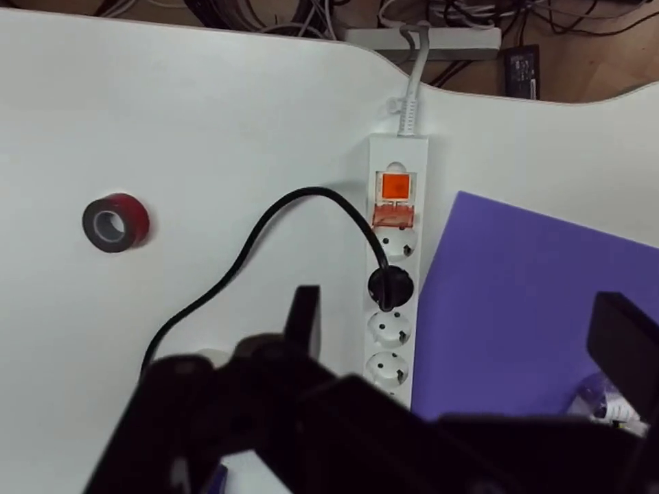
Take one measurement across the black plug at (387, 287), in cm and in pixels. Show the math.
Actual span ≈ 3.9 cm
Edges: (369, 295), (411, 278)
Span in the image = sqrt((411 - 369)^2 + (295 - 278)^2) = 45 px
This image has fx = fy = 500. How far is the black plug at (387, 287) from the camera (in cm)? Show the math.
Depth = focal length * actual span / span in the image = 500 * 3.9 / 45 = 43.3 cm
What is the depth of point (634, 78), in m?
1.067
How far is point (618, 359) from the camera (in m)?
0.143
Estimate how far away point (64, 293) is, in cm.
51.6
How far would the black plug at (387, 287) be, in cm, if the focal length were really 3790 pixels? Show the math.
Depth = focal length * actual span / span in the image = 3790 * 3.9 / 45 = 328.5 cm
